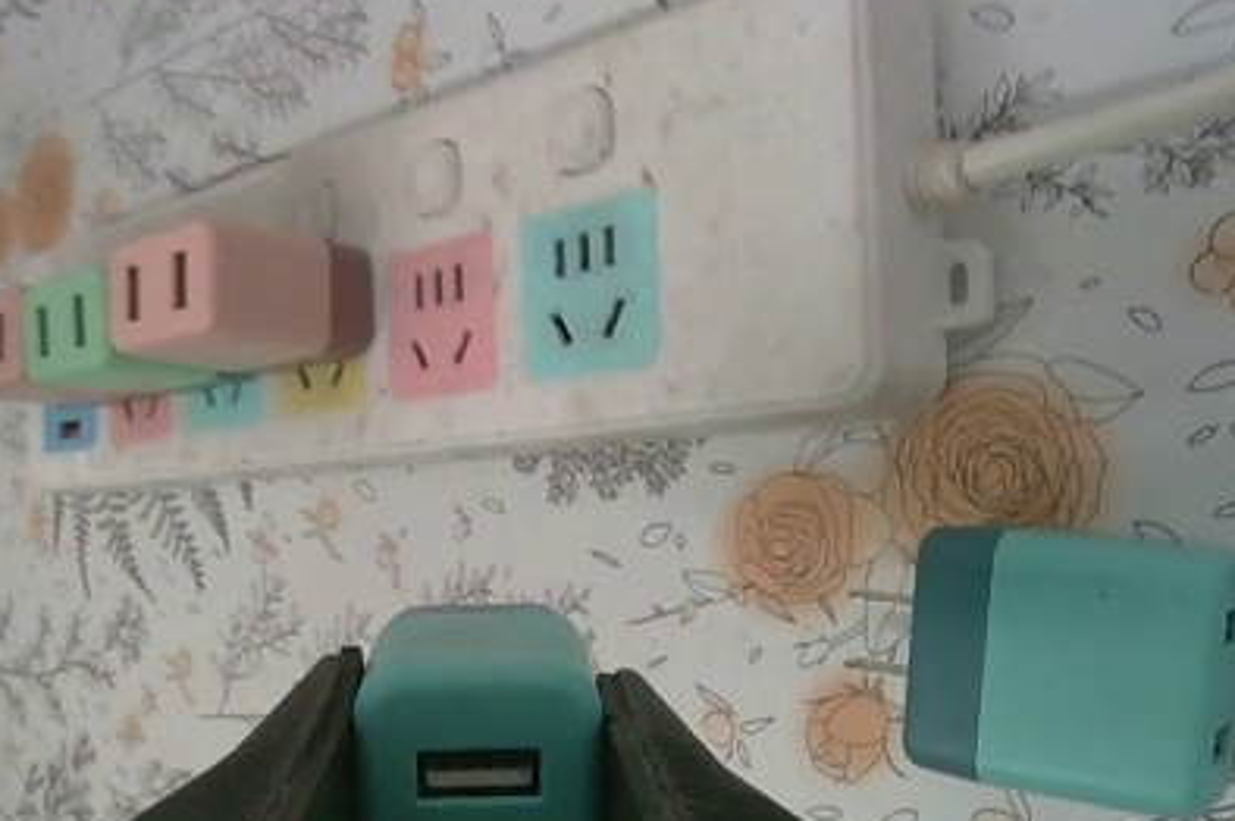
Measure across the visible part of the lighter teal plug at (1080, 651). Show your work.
Real span ~ 4.0 cm
Edges: (1065, 797), (1093, 538)
Apparent span = sqrt((1093 - 1065)**2 + (797 - 538)**2) = 261 px
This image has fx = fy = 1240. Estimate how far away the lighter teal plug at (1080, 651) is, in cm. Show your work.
Depth = focal length * real span / apparent span = 1240 * 4.0 / 261 = 19.0 cm
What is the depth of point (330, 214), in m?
0.295
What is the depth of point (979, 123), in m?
0.220
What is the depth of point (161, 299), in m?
0.265
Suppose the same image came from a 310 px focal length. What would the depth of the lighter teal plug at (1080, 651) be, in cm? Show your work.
Depth = focal length * real span / apparent span = 310 * 4.0 / 261 = 4.8 cm
